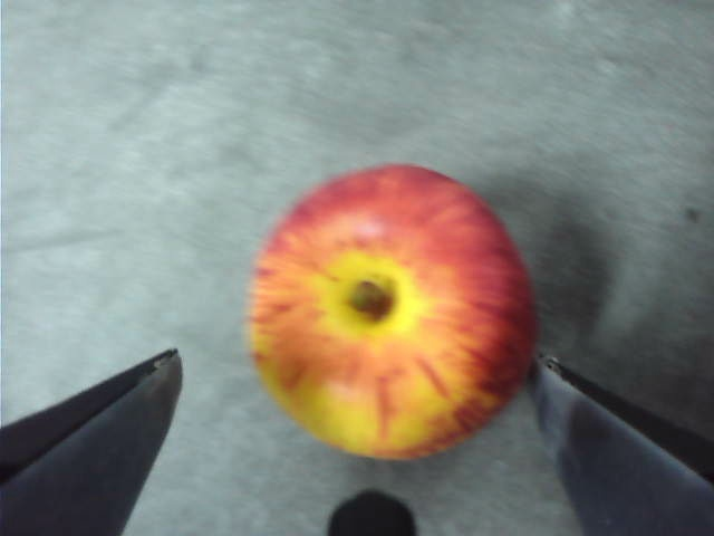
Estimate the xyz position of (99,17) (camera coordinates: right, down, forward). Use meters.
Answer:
(-0.165, -0.154, 0.313)

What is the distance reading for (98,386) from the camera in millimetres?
103

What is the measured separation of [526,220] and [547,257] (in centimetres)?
1.4

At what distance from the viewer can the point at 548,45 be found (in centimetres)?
17.7

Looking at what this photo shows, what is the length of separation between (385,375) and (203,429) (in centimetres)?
11.3

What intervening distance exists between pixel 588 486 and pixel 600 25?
0.483 ft

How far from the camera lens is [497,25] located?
0.19m

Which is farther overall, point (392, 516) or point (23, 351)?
point (23, 351)

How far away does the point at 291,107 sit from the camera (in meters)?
0.22

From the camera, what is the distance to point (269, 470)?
0.552 ft

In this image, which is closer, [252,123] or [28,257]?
[252,123]

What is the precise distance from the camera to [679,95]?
0.502 ft

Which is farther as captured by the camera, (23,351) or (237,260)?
(23,351)

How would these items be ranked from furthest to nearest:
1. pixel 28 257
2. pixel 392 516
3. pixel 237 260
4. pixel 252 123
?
pixel 28 257
pixel 252 123
pixel 237 260
pixel 392 516

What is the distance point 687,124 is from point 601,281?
5.4 cm

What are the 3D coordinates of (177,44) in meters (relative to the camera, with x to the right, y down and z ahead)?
(-0.100, -0.118, 0.268)

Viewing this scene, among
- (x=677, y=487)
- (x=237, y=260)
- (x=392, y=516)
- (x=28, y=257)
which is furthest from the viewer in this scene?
(x=28, y=257)

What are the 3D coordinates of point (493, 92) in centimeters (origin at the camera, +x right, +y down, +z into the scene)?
(4.5, -6.2, 18.0)

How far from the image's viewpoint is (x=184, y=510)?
0.18 meters

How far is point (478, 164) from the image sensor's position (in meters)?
0.17

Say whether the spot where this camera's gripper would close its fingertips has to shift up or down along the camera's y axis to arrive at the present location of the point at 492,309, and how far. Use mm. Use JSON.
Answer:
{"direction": "up", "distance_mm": 17}

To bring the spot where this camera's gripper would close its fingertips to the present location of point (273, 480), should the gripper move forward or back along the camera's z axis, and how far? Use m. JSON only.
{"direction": "forward", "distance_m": 0.033}

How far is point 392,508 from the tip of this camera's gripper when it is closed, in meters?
0.05

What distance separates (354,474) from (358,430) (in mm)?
63

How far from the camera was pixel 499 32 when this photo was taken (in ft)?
0.61

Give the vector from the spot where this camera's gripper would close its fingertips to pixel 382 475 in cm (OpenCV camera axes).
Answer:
(0.5, 3.7, 1.9)

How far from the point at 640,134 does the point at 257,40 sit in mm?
176
